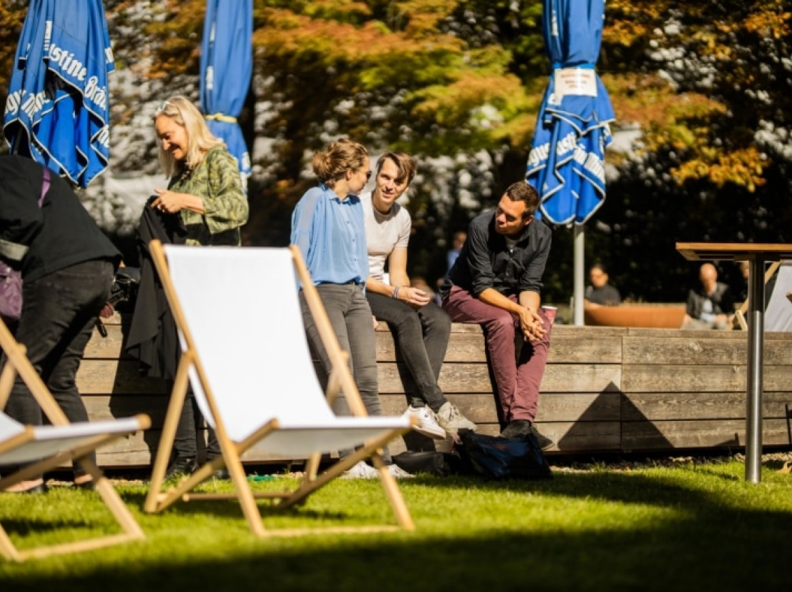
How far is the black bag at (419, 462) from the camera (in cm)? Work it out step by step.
Edge pixels: (393, 462), (450, 464)
Physical size ≈ 32.0 cm
Apparent size = √((450 − 393)² + (464 − 462)²) = 57 px
Focal length ≈ 2220 px
Depth = focal length × physical size ÷ apparent size = 2220 × 32.0 ÷ 57 = 1246.3 cm
